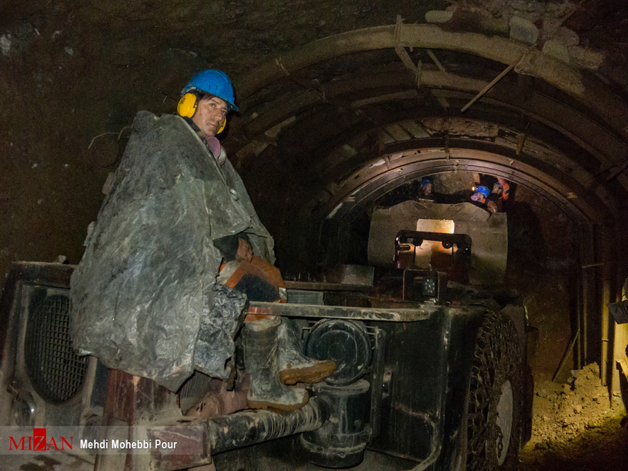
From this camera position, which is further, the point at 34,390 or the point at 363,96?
the point at 363,96

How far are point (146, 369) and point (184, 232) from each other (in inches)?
27.2

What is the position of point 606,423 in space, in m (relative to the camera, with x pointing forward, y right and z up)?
(7.91, 4.65, -2.99)

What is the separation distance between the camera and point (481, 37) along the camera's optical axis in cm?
440

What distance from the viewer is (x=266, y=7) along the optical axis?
14.1 ft

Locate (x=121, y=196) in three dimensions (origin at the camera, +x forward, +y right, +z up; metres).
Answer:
(2.73, -1.06, 0.21)

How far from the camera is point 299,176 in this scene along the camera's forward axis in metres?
7.73

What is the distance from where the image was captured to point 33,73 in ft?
12.0

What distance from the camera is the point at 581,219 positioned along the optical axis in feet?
31.7

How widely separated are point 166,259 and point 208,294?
0.28 meters

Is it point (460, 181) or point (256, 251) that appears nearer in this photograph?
point (256, 251)

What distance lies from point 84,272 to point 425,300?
229 cm

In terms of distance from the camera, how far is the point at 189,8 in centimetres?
424

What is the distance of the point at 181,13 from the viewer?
168 inches

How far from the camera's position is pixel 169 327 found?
7.80ft

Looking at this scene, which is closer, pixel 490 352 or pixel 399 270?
pixel 490 352

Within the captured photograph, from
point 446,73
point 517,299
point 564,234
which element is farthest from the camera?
point 564,234

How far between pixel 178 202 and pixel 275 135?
4.06 metres

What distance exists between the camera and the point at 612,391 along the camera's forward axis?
8250mm

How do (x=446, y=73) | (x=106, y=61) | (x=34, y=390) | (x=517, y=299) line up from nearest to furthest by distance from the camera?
(x=34, y=390)
(x=106, y=61)
(x=446, y=73)
(x=517, y=299)

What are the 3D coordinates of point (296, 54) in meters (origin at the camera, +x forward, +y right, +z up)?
(4.90, -0.17, 1.79)

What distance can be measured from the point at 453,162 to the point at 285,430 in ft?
25.5

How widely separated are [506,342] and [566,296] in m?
7.36
